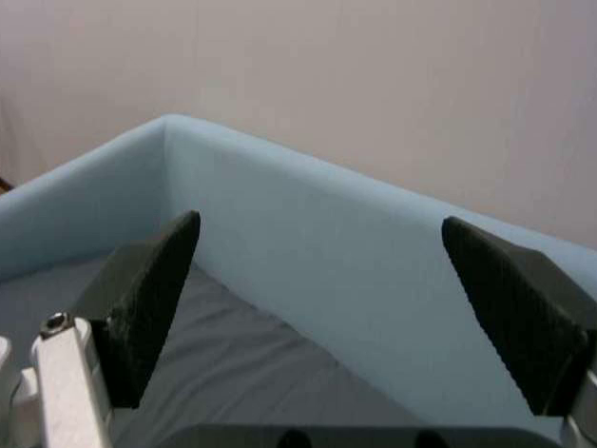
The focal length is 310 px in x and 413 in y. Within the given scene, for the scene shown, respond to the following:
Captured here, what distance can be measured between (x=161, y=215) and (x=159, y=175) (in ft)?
0.361

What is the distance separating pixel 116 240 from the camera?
96.5cm

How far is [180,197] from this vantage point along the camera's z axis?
107.4 centimetres

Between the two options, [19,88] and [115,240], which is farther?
[19,88]

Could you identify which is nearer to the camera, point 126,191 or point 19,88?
point 126,191

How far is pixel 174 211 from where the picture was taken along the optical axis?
42.74 inches

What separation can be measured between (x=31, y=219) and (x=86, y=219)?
5.05 inches

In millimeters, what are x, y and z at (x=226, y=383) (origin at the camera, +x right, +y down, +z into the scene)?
(-134, 221, 564)

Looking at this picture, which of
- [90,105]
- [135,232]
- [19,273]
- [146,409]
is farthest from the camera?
[90,105]

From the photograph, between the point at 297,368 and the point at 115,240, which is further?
the point at 115,240

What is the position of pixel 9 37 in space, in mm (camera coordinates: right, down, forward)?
(-1694, -817, 1772)

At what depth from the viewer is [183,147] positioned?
103.4 cm

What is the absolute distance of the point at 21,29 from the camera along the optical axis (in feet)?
5.510

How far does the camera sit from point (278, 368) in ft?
2.057

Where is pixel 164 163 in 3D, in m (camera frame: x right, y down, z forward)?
(-0.469, -0.159, 1.069)

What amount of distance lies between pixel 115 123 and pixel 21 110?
0.991m

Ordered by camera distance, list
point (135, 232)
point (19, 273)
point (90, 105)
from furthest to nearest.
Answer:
point (90, 105)
point (135, 232)
point (19, 273)

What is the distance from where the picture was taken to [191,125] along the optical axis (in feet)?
3.388

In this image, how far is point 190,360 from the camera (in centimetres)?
58.6

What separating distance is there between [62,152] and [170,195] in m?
1.032

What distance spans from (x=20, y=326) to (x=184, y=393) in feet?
1.202

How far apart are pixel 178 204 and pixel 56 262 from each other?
376 mm

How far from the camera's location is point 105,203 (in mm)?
912
